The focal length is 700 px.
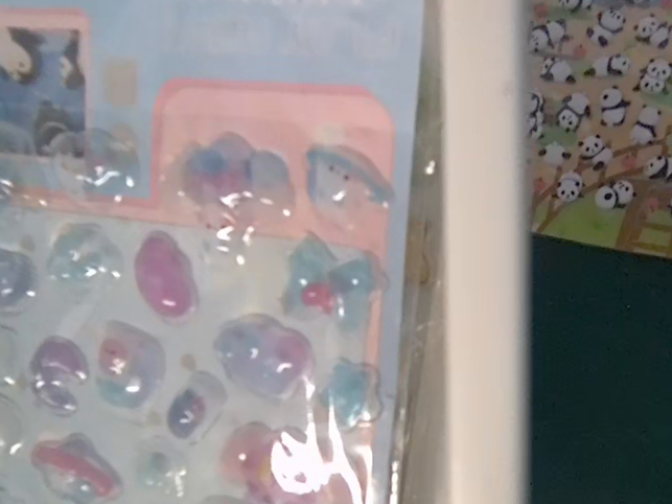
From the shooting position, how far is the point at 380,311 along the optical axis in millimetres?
110

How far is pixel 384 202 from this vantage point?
108mm

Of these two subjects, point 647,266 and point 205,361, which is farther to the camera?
point 647,266

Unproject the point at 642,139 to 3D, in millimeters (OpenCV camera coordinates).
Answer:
(106, -36, 235)

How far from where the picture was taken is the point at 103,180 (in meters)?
0.12

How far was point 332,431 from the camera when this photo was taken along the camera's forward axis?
11.5 centimetres

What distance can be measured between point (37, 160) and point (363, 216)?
57 mm

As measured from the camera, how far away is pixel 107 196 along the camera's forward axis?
125 millimetres

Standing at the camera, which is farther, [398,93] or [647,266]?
[647,266]

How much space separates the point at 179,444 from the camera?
12.5cm

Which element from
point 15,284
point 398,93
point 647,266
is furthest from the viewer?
point 647,266

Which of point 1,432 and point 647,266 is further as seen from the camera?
point 647,266

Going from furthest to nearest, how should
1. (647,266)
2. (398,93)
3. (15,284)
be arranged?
(647,266)
(15,284)
(398,93)

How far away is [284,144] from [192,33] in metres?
0.02

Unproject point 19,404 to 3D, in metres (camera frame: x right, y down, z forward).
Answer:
(-0.056, 0.026, 0.135)

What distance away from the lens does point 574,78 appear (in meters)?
0.25

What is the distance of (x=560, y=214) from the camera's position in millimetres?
241

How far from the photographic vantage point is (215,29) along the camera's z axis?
116 mm

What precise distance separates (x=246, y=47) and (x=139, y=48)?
0.060 feet

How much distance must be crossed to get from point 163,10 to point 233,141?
0.071 ft

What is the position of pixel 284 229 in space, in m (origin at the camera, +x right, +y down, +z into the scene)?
(-0.007, -0.003, 0.114)

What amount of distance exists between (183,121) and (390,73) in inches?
1.35

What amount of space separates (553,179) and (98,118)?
16.7 centimetres
